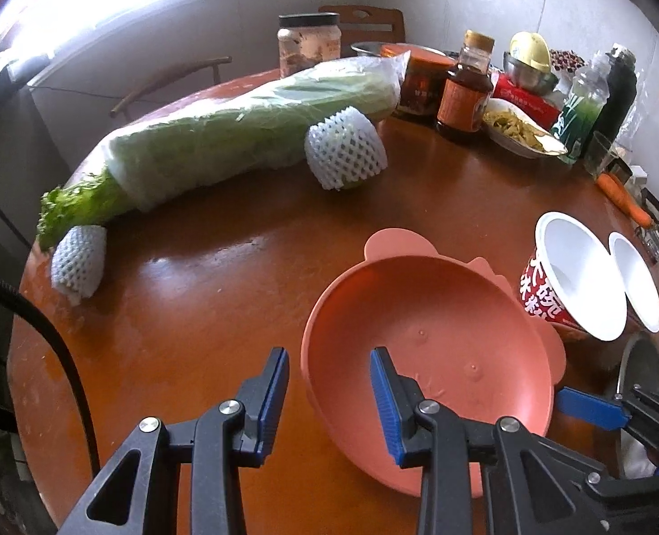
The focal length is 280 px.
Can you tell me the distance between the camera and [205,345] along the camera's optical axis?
0.517ft

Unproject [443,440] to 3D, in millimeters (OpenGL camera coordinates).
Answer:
(31, -46, -58)

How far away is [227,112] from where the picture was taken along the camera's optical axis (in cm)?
17.8

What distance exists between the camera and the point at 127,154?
15.9cm

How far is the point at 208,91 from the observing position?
41.2 cm

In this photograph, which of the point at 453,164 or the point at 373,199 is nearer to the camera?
the point at 373,199

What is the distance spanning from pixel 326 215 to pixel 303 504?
0.664 ft

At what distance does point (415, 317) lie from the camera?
164mm

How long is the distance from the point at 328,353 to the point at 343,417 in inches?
1.37

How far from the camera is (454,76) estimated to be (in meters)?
0.232

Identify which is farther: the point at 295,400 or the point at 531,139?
the point at 531,139

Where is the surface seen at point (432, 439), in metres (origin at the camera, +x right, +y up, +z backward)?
(0.029, -0.048, -0.062)

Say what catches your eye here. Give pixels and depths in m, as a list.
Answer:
- red-and-white paper noodle bowl [542,296]: 0.144 m

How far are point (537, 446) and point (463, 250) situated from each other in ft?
0.569

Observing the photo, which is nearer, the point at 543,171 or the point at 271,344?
the point at 271,344

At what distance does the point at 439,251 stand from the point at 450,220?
3.9cm

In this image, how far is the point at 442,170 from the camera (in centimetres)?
26.0

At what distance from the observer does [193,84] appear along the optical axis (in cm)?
81.8
